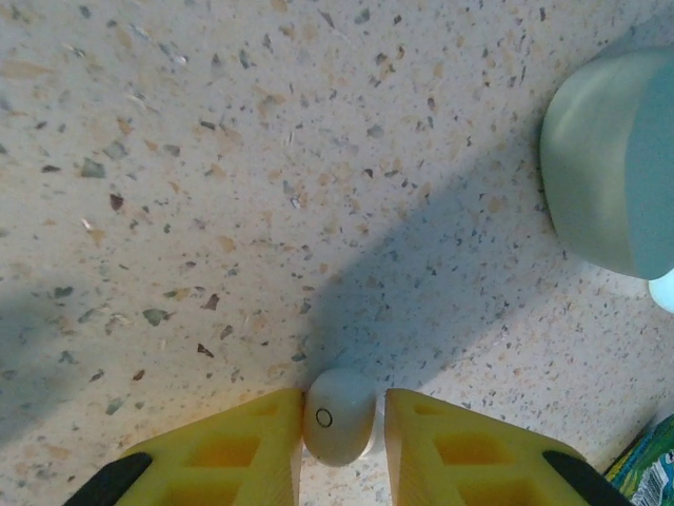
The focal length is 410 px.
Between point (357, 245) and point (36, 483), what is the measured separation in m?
0.073

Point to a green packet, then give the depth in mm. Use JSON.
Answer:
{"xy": [649, 474], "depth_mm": 190}

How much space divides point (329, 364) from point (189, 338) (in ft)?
0.108

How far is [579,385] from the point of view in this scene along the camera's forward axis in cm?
16.1

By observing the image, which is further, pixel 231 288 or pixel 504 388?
pixel 504 388

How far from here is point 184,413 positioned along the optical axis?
8.1 cm

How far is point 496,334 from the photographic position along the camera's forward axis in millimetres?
123

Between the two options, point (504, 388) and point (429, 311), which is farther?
point (504, 388)

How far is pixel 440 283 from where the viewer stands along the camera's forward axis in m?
0.105

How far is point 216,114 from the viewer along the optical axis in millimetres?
68

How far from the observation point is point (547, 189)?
0.358 feet

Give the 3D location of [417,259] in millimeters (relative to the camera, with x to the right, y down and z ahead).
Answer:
(19, 1, 99)

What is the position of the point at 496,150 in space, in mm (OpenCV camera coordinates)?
(39, -26, 101)

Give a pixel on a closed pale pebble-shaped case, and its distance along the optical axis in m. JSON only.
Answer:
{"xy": [339, 417], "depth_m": 0.084}

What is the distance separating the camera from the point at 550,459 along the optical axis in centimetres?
6.1

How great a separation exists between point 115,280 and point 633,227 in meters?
0.110

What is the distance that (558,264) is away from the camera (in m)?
0.129
